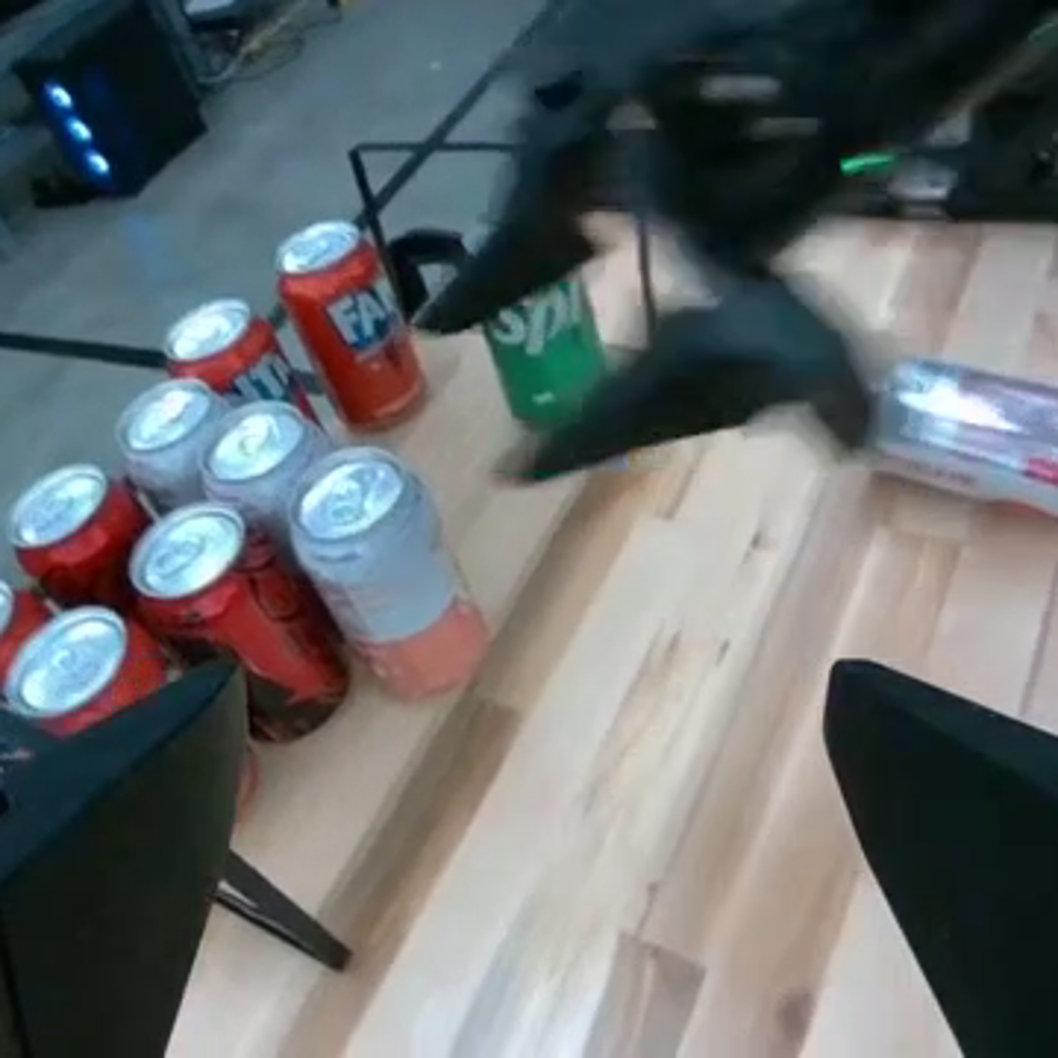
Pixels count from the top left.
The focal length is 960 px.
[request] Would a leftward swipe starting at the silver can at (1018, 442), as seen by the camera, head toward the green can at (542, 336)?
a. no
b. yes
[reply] b
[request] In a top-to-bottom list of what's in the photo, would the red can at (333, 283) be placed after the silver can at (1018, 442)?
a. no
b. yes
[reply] a
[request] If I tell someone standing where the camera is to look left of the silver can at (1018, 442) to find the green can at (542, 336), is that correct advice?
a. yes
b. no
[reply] a
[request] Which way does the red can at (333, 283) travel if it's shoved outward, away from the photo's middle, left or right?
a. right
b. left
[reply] b
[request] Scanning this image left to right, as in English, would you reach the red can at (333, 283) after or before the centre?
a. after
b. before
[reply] b
